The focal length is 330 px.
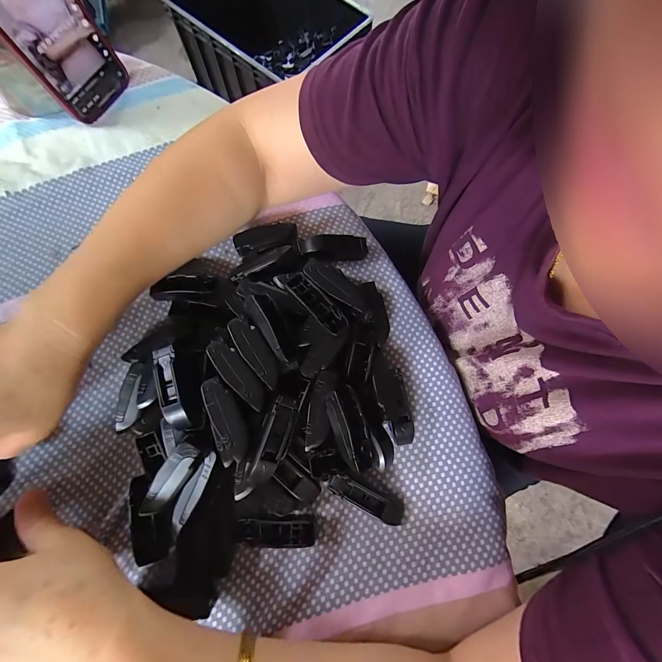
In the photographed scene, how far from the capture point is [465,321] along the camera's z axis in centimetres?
28.3

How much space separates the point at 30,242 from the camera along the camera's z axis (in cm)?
29.6

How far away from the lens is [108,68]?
33.0 centimetres

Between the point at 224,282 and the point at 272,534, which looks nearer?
the point at 272,534

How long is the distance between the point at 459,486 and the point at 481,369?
0.297 feet

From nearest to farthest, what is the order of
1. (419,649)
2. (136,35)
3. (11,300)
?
(419,649)
(11,300)
(136,35)

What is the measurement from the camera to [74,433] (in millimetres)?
251

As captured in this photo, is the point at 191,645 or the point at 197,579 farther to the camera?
the point at 197,579

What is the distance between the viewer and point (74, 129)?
0.334m

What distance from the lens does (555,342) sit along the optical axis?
0.660 feet

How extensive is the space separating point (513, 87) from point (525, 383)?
0.582ft

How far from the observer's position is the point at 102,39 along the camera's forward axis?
0.315 meters

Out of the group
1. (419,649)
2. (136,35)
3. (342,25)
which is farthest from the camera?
(136,35)

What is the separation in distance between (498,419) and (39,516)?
1.034 ft

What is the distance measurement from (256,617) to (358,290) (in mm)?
234

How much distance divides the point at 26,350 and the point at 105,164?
0.216m

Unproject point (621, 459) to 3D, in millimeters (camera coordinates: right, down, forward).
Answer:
(154, 68, 175)

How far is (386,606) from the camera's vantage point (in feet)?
0.722

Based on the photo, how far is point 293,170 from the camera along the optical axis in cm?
27.3

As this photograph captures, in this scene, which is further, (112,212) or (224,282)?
(224,282)

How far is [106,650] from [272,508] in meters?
0.099

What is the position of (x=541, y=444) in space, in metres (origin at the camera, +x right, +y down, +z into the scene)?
(0.141, 0.076, 0.221)

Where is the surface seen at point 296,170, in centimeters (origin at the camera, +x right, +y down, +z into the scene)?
(-2.8, -13.3, 27.4)
